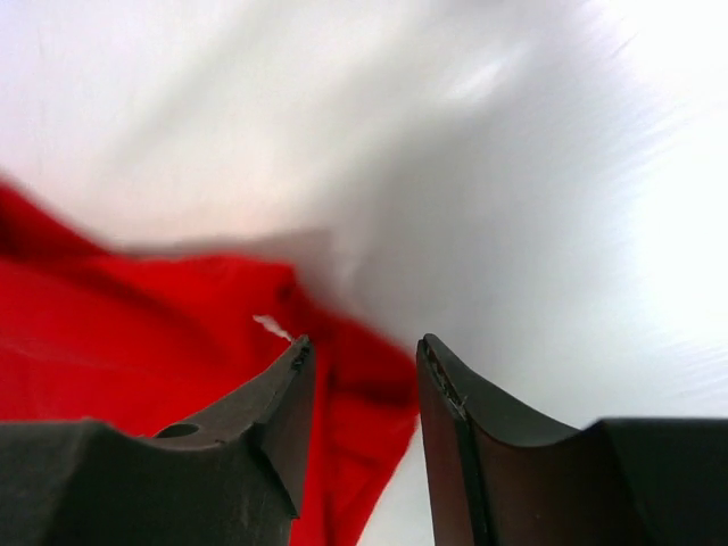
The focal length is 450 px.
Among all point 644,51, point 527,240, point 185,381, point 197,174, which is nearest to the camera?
point 644,51

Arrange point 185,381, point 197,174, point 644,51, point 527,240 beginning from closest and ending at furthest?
point 644,51, point 527,240, point 197,174, point 185,381

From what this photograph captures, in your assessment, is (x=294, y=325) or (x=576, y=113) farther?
(x=294, y=325)

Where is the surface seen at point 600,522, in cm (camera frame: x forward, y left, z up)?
(3.8, -2.0, -2.1)

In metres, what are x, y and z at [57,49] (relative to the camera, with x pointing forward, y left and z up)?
(0.183, 0.129, 0.094)

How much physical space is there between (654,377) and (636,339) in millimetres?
17

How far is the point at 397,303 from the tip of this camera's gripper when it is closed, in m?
0.04

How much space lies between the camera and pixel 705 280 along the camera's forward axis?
143mm

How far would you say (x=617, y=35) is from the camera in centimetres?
12.4

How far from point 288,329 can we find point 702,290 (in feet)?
0.51

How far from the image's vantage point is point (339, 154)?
16.4cm

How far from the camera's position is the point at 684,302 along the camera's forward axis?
148mm

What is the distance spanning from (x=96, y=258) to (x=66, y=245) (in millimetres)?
21

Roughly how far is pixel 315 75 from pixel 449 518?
14.0cm

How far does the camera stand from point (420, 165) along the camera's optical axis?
15.6cm

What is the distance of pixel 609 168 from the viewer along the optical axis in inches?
5.44

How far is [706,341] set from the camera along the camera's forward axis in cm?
15.1

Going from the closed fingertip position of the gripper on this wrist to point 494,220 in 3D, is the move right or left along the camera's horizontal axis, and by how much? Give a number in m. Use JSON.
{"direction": "right", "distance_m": 0.046}

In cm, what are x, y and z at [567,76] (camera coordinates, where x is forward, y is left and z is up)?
(13.2, -5.9, 5.9)

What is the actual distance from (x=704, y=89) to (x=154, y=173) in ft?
0.66

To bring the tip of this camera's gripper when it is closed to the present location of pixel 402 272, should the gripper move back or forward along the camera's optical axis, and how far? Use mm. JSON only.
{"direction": "forward", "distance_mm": 27}

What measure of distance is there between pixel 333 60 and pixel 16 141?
169mm

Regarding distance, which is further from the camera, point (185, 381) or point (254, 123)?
point (185, 381)

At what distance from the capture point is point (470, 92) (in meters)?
0.14

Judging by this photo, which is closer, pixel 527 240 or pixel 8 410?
pixel 527 240

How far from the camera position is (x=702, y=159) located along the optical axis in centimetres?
13.0

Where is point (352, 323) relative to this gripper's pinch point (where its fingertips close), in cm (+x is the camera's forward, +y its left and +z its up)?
(4.6, 0.6, 0.3)
